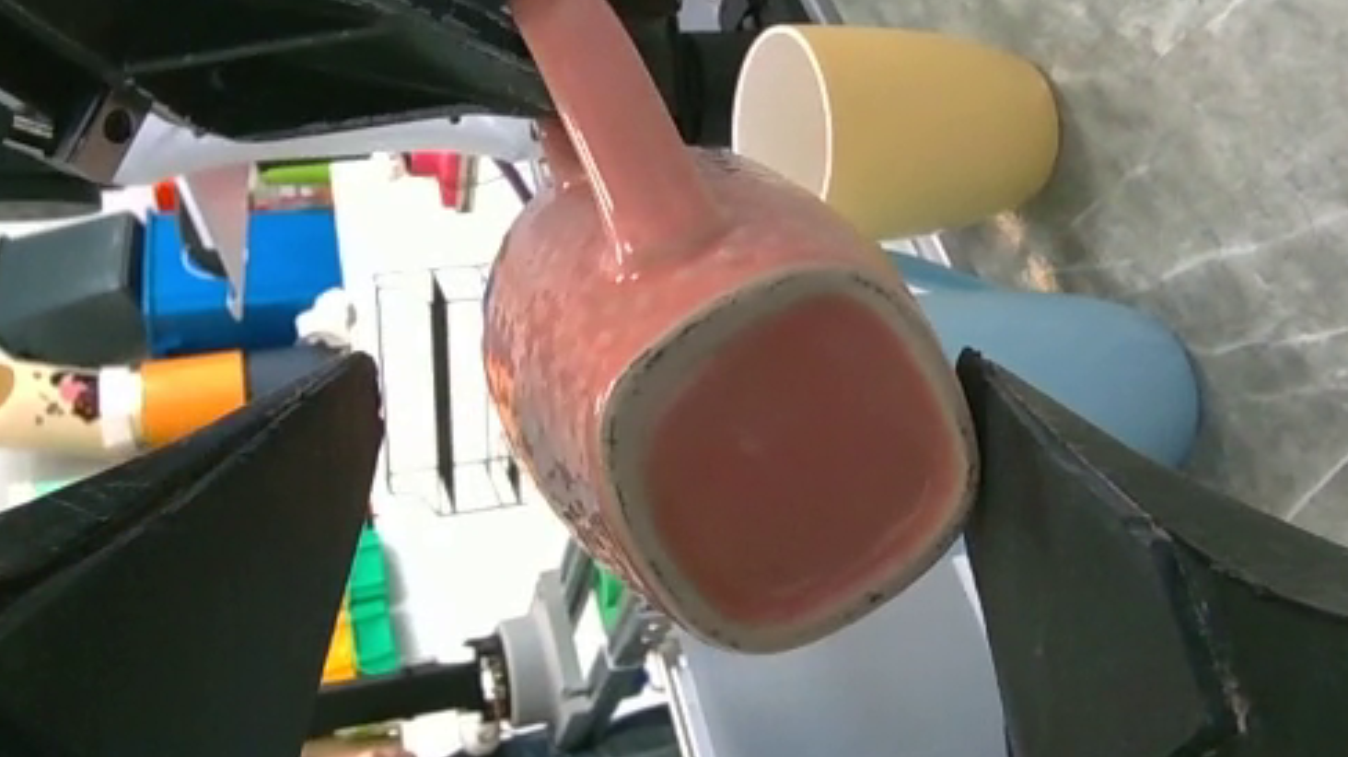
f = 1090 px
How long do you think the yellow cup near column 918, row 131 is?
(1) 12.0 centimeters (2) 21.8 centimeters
(1) 12.0 centimeters
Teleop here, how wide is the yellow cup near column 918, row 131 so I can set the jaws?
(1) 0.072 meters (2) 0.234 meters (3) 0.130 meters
(1) 0.072 meters
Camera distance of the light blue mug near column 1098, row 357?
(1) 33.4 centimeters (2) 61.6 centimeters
(1) 33.4 centimeters
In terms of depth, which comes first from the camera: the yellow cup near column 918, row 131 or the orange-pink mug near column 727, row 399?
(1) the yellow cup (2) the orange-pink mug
(2) the orange-pink mug
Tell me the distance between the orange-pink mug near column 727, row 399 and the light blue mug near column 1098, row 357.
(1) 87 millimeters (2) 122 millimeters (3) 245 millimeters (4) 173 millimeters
(3) 245 millimeters
